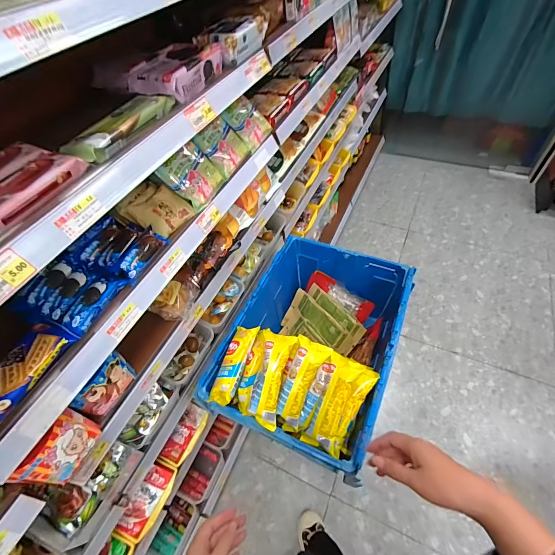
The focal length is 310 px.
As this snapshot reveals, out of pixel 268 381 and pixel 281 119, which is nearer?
pixel 268 381

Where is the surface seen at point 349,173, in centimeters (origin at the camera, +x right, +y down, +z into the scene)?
(52.0, -75.1, 223.1)

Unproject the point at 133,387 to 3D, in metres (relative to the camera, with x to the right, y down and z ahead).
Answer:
(-0.288, 0.220, 0.617)

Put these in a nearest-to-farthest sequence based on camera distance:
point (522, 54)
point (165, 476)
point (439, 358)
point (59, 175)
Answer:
1. point (59, 175)
2. point (165, 476)
3. point (439, 358)
4. point (522, 54)

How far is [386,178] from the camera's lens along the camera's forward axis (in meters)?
2.324

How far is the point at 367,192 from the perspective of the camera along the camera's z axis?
223.7 cm

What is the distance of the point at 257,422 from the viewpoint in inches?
27.38

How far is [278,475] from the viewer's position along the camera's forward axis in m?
1.266

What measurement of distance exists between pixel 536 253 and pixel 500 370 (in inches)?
35.27

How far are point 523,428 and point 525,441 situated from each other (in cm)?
4.9

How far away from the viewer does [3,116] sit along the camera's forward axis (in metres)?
0.528

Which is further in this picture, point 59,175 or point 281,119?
point 281,119

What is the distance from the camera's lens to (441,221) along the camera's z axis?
2.103 meters

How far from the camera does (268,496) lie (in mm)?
1229

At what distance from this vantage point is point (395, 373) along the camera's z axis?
58.96 inches

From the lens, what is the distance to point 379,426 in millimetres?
1367

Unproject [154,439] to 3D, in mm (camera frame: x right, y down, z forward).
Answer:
(-303, 399, 762)

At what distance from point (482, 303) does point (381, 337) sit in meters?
1.119

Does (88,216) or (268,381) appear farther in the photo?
(268,381)

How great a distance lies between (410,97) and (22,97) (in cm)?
247.4

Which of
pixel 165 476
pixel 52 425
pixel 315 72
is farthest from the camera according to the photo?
pixel 315 72

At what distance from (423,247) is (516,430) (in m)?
1.074

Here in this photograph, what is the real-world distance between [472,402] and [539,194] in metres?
1.631
